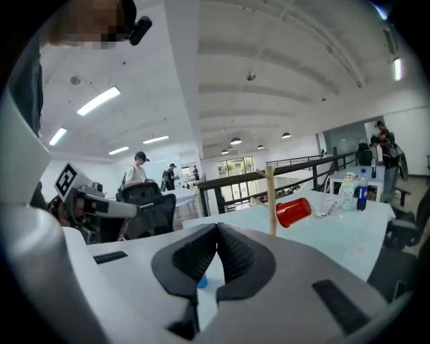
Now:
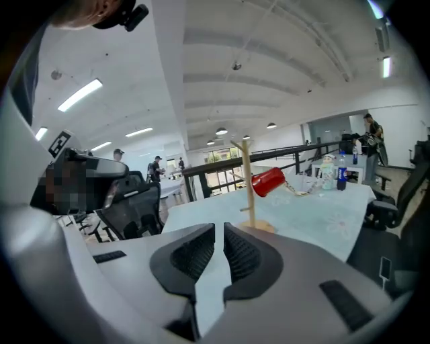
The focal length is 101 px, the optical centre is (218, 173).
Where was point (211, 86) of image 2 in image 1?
[226, 97]
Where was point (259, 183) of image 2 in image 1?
[283, 213]
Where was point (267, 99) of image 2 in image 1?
[282, 108]
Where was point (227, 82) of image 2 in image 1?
[241, 93]
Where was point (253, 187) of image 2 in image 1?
[277, 217]
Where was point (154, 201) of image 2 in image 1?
[168, 212]
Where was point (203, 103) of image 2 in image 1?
[218, 113]
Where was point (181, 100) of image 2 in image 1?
[198, 111]
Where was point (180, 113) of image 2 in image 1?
[196, 123]
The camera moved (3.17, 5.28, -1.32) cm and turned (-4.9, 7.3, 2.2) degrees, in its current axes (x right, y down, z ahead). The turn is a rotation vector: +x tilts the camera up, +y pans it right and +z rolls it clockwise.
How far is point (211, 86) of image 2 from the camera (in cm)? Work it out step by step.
In image 1: (226, 97)
Lens distortion: too large to triangulate
Depth ≈ 313.3 cm
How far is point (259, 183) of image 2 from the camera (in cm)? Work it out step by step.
In image 1: (283, 213)
Lens distortion: too large to triangulate
Depth ≈ 27.2 cm
